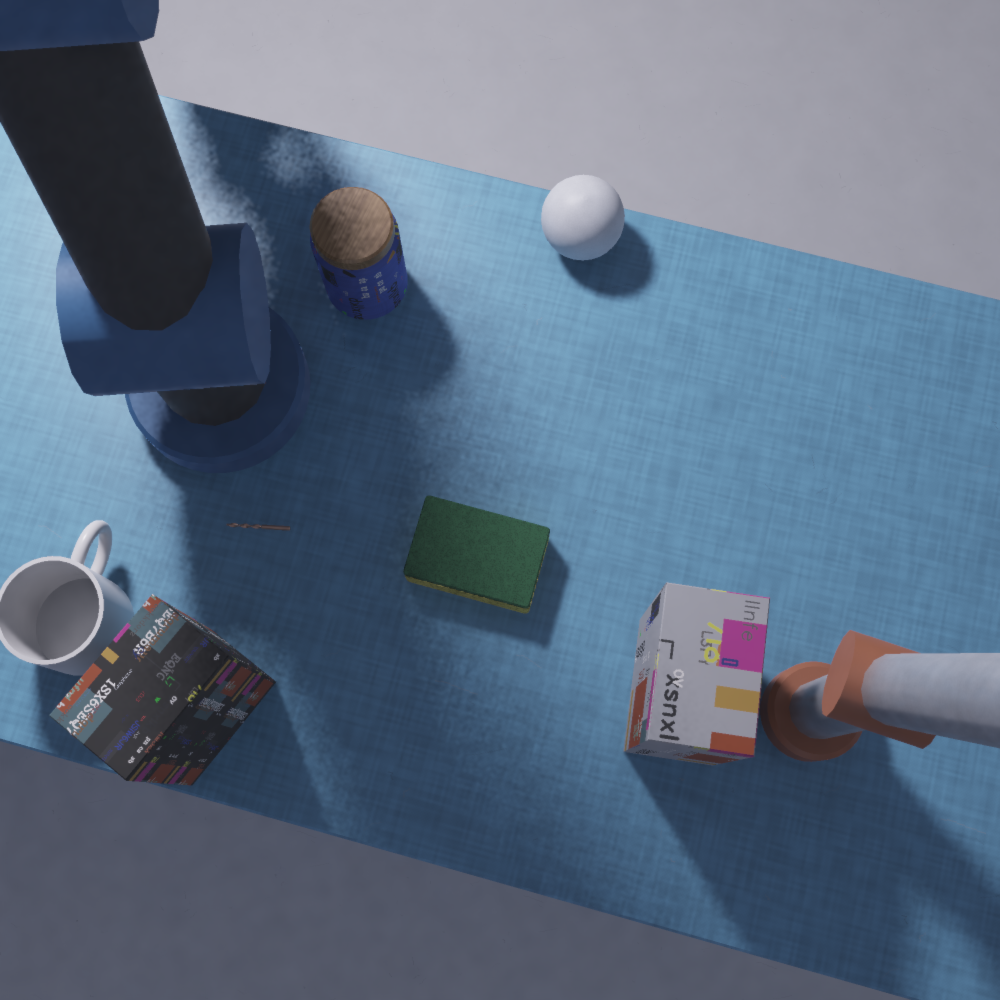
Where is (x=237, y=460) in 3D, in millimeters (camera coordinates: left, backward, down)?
(201, -943, -30)

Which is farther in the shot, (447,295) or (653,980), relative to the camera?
(653,980)

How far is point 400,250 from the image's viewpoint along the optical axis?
938 millimetres

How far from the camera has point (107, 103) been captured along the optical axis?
2.047 feet

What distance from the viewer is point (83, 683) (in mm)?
766

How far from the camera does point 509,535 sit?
92.6cm

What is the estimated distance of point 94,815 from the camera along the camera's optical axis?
5.089 feet

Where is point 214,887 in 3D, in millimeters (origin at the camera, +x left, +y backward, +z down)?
(354, -1529, 481)

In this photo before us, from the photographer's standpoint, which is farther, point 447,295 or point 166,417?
point 447,295

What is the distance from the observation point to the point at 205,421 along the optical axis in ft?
3.068

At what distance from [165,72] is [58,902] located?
1161mm

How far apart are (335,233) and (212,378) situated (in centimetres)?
16.2

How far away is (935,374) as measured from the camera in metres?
0.988

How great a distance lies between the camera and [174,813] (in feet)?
5.089

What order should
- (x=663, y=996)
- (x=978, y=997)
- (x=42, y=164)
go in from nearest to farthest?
(x=42, y=164)
(x=978, y=997)
(x=663, y=996)

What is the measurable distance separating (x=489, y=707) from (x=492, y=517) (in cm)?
14.3

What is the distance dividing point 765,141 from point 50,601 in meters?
1.254
